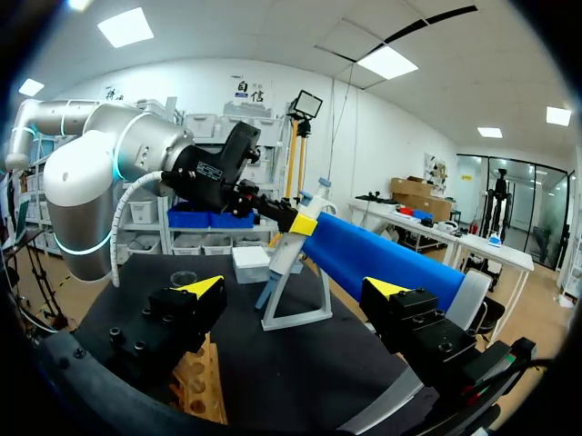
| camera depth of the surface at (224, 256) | 0.68 m |
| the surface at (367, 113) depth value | 2.66 m |
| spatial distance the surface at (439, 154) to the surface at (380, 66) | 3.07 m |
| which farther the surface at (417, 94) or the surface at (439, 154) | The surface at (439, 154) |
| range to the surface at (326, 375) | 0.24 m |
